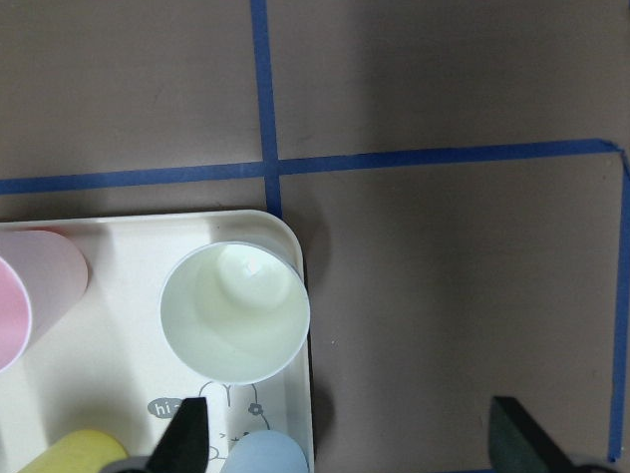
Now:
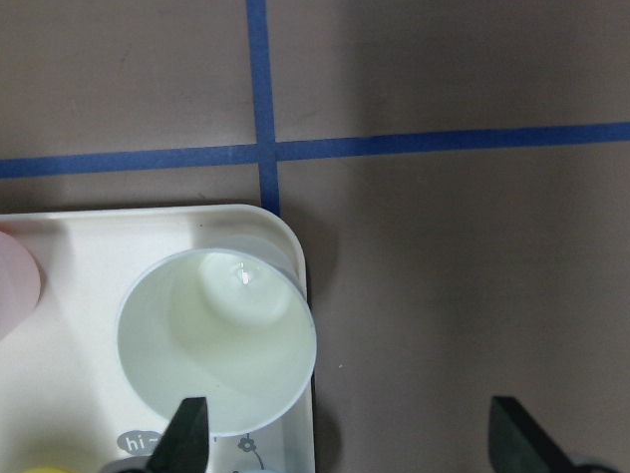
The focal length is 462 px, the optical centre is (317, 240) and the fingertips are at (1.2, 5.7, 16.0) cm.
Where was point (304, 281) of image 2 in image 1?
[302, 271]
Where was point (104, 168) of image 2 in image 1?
[140, 181]
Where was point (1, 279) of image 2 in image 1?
[60, 271]
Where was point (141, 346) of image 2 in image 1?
[173, 319]
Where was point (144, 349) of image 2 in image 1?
[175, 322]
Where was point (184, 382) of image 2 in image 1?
[207, 349]
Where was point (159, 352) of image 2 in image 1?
[189, 325]
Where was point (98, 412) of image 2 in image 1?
[132, 383]
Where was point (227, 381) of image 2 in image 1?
[240, 349]
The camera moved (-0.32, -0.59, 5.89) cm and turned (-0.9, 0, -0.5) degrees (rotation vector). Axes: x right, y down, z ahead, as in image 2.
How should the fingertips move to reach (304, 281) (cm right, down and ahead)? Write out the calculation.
In image 1: (302, 271)
Lens distortion: small
Without the rotation = (302, 271) rotated by (0.9, 0, 0.5) degrees = (302, 264)
Shift in y = 264 - 281 = -17 px
Pixels from centre = 264 - 240 = 24 px
Depth = (focal length * move down - pixels from centre * move ahead) / shift = (462 * (-0.59) - 24 * 5.89) / (-17) = (-272.58 - 141.36) / (-17) = -413.94 / (-17) = 24.3 cm
Right of the camera = (x - centre x) * depth / focal length = (304 - 317) * 24.3 / 462 = -0.7 cm
Down from the camera = (y - centre y) * depth / focal length = (281 - 240) * 24.3 / 462 = 2.2 cm
Offset = (right, down, depth) - fingertips = (-0.7, 2.2, 24.3) - (1.2, 5.7, 16.0) = (-1.9, -3.5, 8.3) cm
Would closing now pinch that exact spot? no
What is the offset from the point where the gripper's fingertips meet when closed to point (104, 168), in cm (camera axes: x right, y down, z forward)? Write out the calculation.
In image 1: (140, 181)
Lens distortion: small
Without the rotation = (140, 181) rotated by (0.9, 0, 0.5) degrees = (140, 172)
Shift in x = 140 - 104 = 36 px
Pixels from centre = 140 - 317 = -177 px
Depth = (focal length * move right - pixels from centre * move ahead) / shift = (462 * (-0.32) - (-177) * 5.89) / 36 = (-147.84 - (-1042.53)) / 36 = 894.69 / 36 = 24.9 cm
Right of the camera = (x - centre x) * depth / focal length = (104 - 317) * 24.9 / 462 = -11.5 cm
Down from the camera = (y - centre y) * depth / focal length = (168 - 240) * 24.9 / 462 = -3.9 cm
Offset = (right, down, depth) - fingertips = (-11.5, -3.9, 24.9) - (1.2, 5.7, 16.0) = (-12.7, -9.6, 8.9) cm
Would closing now pinch that exact spot? no
